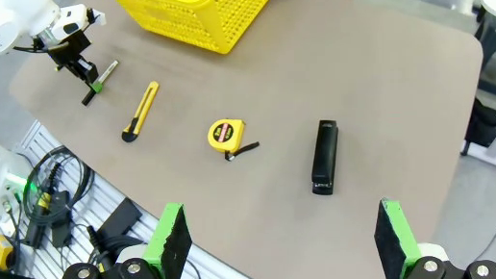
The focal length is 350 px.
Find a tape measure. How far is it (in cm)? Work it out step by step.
Pixel: (226, 132)
Opposite edges: (217, 120), (240, 152)
Span in the image = sqrt((240 - 217)^2 + (152 - 120)^2) = 39 px
Physical span: about 7.2 cm
Depth = focal length * physical span / span in the image = 350 * 7.2 / 39 = 64.6 cm
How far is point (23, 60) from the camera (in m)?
2.392
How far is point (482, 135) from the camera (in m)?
1.380
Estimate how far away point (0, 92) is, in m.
2.254
